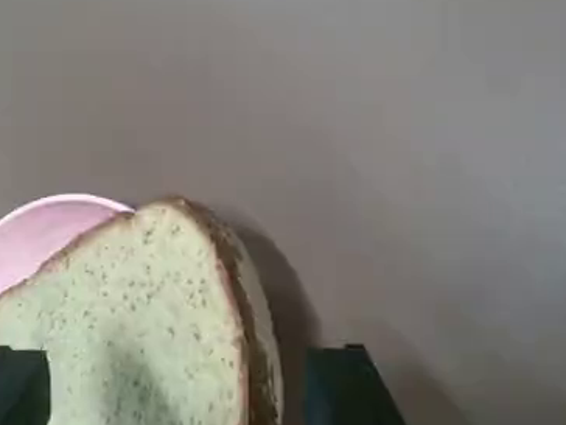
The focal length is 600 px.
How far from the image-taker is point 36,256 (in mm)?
275

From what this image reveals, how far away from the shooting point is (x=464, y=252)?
0.203m

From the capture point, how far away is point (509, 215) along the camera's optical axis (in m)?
0.198

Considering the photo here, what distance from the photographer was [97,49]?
30.2cm

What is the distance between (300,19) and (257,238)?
0.092m

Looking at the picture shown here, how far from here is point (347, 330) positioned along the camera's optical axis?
217 millimetres

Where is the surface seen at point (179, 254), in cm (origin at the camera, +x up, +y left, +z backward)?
(-1.3, 3.3, -19.2)

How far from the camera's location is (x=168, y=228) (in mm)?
196

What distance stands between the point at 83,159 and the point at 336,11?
14.4cm

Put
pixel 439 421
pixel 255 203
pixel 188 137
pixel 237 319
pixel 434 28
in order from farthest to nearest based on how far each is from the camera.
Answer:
1. pixel 188 137
2. pixel 255 203
3. pixel 434 28
4. pixel 439 421
5. pixel 237 319

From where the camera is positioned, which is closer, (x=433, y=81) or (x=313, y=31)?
(x=433, y=81)

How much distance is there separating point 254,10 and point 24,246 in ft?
0.501

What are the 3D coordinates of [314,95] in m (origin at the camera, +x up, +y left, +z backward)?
(0.046, -0.012, -0.238)

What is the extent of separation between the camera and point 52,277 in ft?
0.755

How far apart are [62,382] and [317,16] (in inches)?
6.74

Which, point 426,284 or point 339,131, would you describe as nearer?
point 426,284

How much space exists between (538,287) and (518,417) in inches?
1.54

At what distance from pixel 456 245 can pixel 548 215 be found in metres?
0.029

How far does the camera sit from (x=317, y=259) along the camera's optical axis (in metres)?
0.227

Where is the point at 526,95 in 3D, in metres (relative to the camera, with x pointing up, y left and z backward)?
(0.038, -0.078, -0.202)

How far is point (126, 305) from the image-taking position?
0.658ft

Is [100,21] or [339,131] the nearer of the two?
[339,131]

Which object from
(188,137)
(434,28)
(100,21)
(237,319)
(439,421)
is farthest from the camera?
(100,21)
